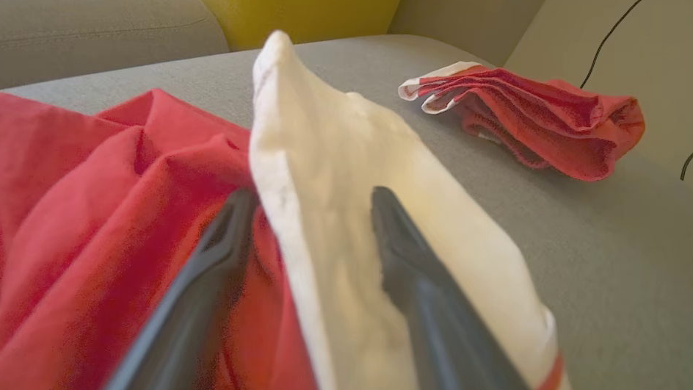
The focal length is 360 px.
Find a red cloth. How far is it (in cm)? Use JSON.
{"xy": [569, 128], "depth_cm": 24.7}
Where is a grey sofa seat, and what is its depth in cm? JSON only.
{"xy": [634, 253], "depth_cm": 24.9}
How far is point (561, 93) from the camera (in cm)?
25.6
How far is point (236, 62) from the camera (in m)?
0.325
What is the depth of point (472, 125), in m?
0.298
